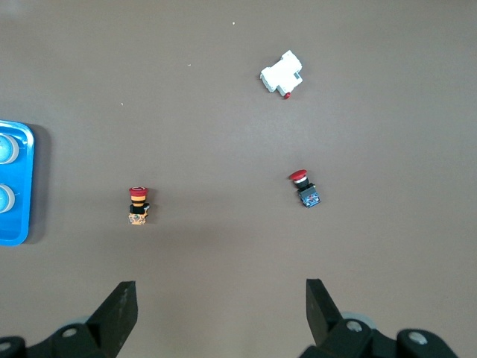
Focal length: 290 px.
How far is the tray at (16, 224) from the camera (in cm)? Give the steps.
Actual span ~ 25.9 cm
Edge pixels: (17, 122), (17, 245)
Span in the image = 245 - 122 = 123 px
Distance = focal length * actual span / span in the image = 290 * 25.9 / 123 = 61.1 cm
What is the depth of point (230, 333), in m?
0.674
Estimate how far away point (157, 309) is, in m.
0.665
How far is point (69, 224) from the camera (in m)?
0.643
